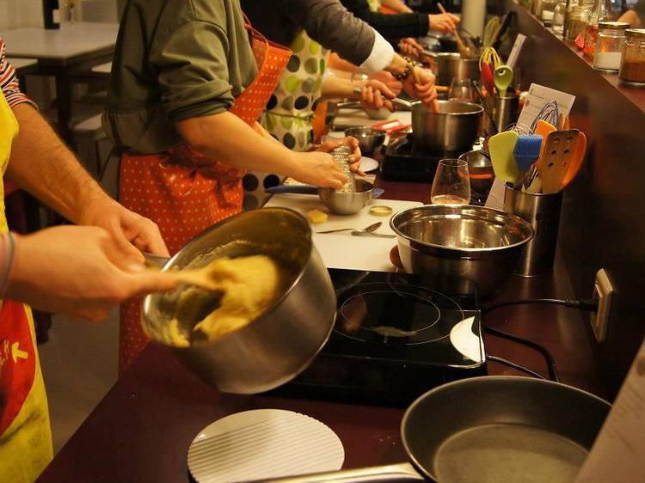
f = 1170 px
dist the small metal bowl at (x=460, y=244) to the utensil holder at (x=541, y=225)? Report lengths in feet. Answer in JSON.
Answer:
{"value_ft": 0.4}
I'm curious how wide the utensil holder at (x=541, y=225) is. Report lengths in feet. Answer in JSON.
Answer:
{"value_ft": 0.3}
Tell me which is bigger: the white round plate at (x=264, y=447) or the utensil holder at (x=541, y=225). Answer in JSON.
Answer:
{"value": "white round plate"}
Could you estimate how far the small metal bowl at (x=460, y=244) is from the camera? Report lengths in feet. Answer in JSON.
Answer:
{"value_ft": 6.1}
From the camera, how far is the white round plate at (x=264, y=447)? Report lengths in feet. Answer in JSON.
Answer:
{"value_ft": 4.6}
